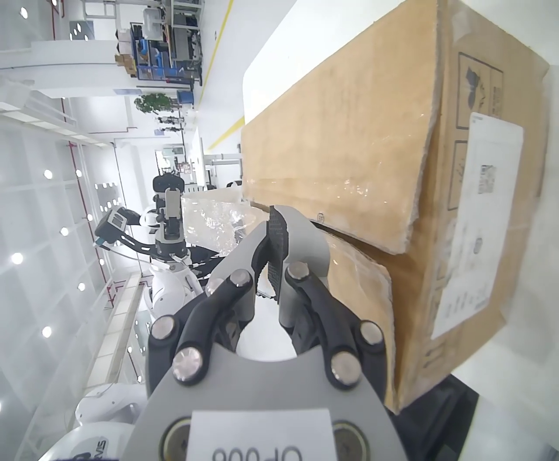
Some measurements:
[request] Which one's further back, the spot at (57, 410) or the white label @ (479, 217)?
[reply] The spot at (57, 410) is farther.
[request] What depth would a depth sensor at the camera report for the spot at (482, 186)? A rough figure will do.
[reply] 0.11 m, roughly.
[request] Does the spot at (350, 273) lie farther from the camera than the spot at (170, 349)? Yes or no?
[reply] Yes.
